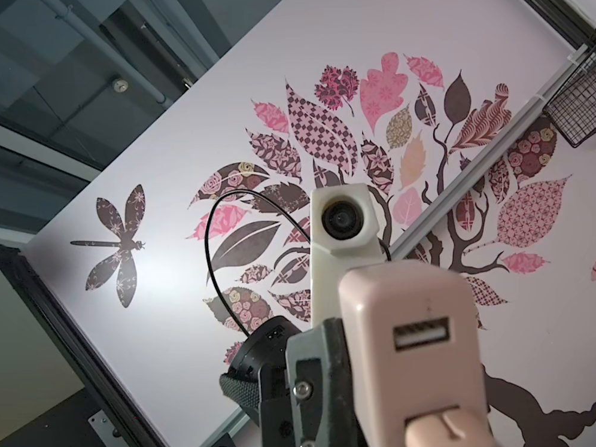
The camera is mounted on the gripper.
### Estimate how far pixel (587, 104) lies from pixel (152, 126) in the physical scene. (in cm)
Close to 79.6 centimetres.

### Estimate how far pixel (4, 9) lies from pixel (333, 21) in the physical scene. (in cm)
Close to 197.0 centimetres.

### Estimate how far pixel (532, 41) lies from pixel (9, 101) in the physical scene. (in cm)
Close to 253.1 centimetres.

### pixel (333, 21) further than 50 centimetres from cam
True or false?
True

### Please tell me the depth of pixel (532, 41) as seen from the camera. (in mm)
I'd say 701 millimetres.

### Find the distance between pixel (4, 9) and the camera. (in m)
It's 2.172 metres away.

